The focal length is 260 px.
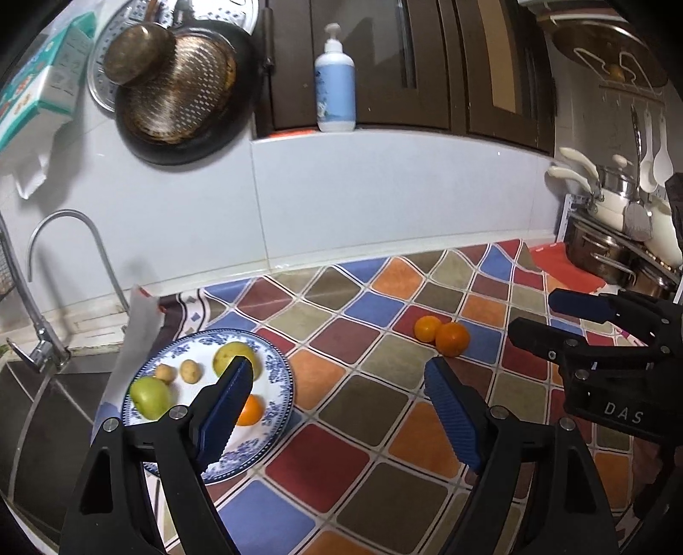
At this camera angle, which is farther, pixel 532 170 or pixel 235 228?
pixel 532 170

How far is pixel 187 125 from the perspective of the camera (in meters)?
0.24

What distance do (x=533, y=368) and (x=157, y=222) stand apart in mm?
568

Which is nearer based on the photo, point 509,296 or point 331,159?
point 331,159

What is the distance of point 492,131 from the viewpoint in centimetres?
42.5

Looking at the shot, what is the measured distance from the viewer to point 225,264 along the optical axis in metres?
0.40

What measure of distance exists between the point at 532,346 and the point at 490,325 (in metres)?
0.24

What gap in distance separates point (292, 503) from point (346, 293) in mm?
310

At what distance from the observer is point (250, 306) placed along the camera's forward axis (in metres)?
0.40

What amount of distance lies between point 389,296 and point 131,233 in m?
0.44

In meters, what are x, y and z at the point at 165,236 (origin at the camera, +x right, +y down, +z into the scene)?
(-0.272, -0.085, 0.344)

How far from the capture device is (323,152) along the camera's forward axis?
342 millimetres

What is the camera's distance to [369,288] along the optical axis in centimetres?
42.3

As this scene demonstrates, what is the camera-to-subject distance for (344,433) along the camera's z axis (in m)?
0.22

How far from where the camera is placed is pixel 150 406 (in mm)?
200

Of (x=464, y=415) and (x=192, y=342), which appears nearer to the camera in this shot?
(x=464, y=415)

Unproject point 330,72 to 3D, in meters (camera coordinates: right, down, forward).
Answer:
(-0.011, -0.314, 0.282)

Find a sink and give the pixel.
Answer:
(26, 410)
